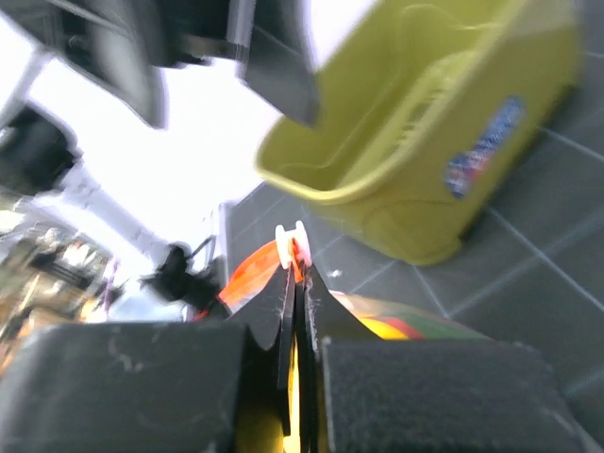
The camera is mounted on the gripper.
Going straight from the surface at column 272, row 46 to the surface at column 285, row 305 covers 0.116 m.
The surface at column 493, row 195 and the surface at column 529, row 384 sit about 0.436 m from each other.
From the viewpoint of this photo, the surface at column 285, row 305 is 0.102 m away.
